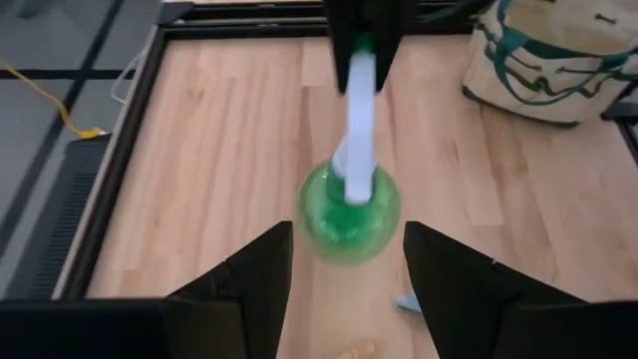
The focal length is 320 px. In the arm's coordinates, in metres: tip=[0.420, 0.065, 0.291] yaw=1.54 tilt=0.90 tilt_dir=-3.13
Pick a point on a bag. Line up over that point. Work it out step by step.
Bag: pixel (558, 54)
Going straight down, the gripper lands at: (348, 336)
Offset right in the image ~ 0.252 m
Offset up in the image ~ 0.273 m
Image right, in the arm's axes = (cos(yaw), sin(yaw)) = (cos(1.54), sin(1.54)) = (0.031, 1.000)
Image up, in the arm's axes = (-sin(yaw), cos(yaw)) = (-1.000, 0.031)
Move = offset right * image right + offset up * image up = 0.252 * (0.031, 1.000) + 0.273 * (-1.000, 0.031) = (-0.265, 0.260) m
Target = tip + move = (0.420, 0.065) + (-0.265, 0.260) = (0.155, 0.325) m
Length of the move = sqrt((-0.265)**2 + 0.260**2) = 0.371 m
Lined up to begin with (within 0.02 m)? 0.371 >= 0.02, so no
